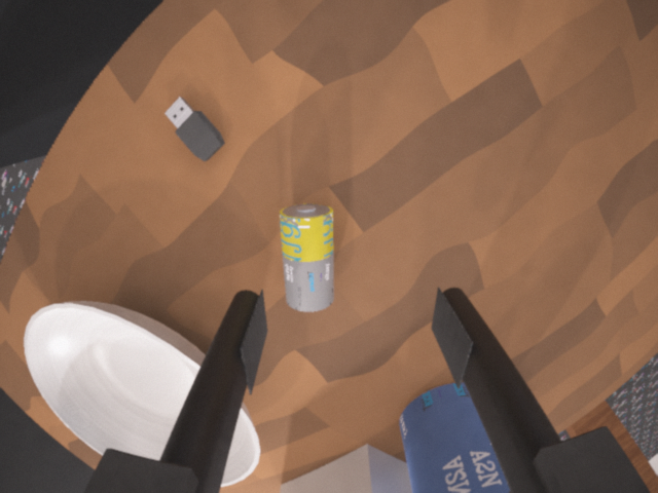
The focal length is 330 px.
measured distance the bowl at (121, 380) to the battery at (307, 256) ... 20 cm
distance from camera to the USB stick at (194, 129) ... 15 cm
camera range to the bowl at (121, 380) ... 22 cm
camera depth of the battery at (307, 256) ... 15 cm
